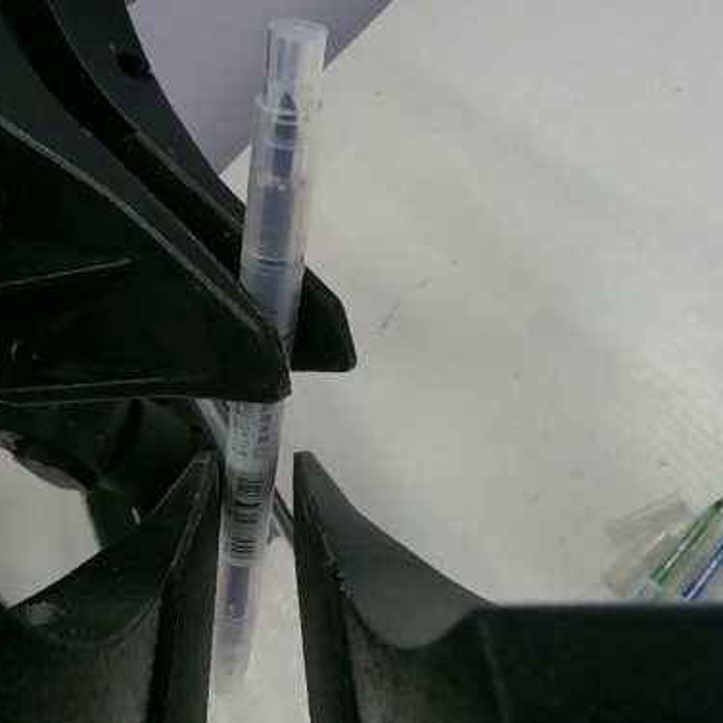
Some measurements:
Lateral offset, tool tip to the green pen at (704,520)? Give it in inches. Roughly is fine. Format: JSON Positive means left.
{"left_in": -7}

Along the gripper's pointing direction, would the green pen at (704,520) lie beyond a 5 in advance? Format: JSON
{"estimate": false}

